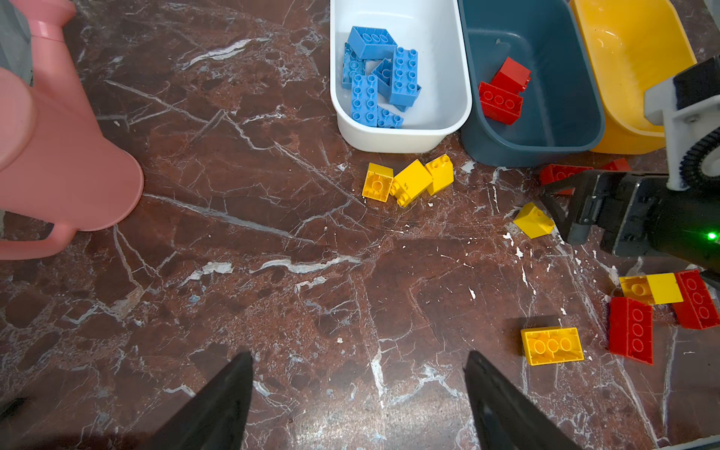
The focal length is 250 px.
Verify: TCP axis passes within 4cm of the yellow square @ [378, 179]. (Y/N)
Y
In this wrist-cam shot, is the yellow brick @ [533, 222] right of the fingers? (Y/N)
Y
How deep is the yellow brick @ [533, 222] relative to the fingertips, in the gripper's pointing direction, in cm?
21cm along the approach axis.
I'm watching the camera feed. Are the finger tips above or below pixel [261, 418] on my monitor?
The finger tips appear above pixel [261, 418] in the camera image.
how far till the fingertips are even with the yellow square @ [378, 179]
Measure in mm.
Looks like 229mm.
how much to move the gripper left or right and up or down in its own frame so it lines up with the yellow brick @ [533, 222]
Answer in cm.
Shift 21cm right and 5cm down.
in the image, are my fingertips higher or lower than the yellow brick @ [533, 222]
The fingertips are lower in the image.
